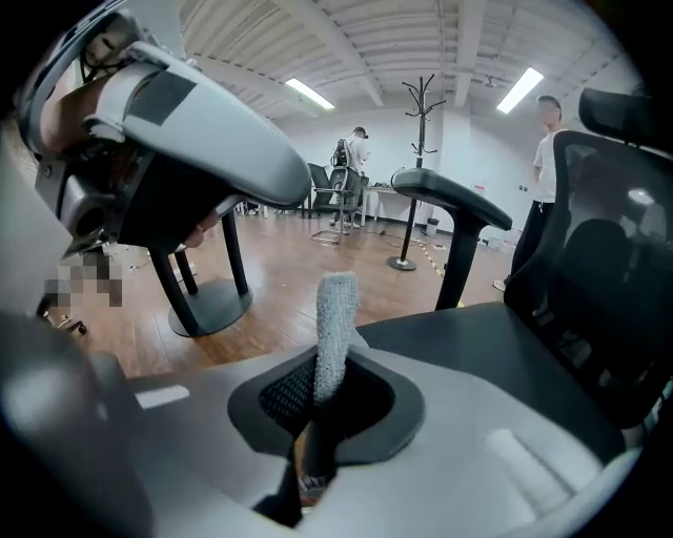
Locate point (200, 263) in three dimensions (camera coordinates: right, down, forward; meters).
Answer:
(-1.373, -0.024, 1.364)

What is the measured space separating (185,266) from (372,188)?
9.432 feet

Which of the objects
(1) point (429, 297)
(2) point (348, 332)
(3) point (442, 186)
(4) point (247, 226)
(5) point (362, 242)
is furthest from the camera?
(4) point (247, 226)

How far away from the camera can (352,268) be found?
138.5 cm

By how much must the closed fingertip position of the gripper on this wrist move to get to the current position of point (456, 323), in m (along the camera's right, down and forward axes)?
(0.186, 0.031, 0.082)

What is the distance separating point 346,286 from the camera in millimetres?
97

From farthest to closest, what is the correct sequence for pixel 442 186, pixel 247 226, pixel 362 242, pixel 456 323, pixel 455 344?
1. pixel 247 226
2. pixel 362 242
3. pixel 456 323
4. pixel 455 344
5. pixel 442 186

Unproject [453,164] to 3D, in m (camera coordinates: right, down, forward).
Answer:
(2.273, -1.910, 2.267)

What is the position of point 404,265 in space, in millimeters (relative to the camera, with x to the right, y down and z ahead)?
(674, -2, 1430)

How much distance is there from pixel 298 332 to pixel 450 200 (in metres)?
0.780

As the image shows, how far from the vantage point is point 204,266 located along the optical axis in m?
1.303

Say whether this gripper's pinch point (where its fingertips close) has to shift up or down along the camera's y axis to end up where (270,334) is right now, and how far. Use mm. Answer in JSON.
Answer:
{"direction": "down", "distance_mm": 286}

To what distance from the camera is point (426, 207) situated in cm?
288.1

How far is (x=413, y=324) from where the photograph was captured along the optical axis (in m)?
0.183

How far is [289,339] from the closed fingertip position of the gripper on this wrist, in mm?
690

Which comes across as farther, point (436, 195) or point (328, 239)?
point (328, 239)

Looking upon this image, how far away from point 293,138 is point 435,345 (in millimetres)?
5144

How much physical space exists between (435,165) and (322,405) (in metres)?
3.758

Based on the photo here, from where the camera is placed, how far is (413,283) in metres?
1.180

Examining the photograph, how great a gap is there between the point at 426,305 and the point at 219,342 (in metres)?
1.205

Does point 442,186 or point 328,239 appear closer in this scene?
point 442,186

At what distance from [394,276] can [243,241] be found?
1937 mm

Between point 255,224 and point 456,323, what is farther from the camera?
point 255,224

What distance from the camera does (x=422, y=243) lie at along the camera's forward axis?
2.183m

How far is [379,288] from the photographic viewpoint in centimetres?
111.4

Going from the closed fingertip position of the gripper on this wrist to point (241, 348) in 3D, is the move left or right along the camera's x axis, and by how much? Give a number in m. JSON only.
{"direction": "left", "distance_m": 0.413}

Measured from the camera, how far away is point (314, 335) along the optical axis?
72.9cm
